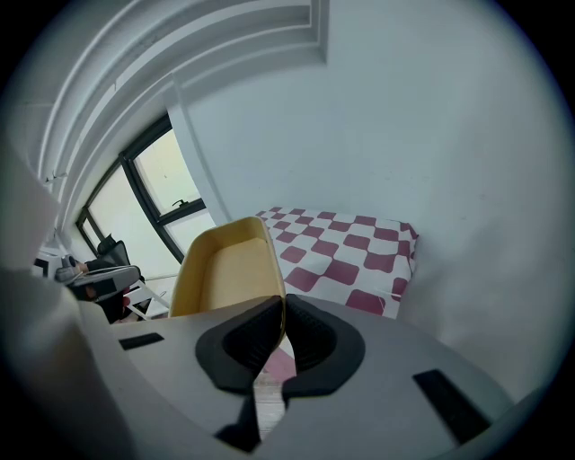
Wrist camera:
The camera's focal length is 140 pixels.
* **the table near (359, 243) z-depth (inches):** 16
* **closer to camera (point (350, 292) vs point (327, 258)):** point (350, 292)
* **nearer to lens (point (245, 117) / point (384, 186)):** point (384, 186)
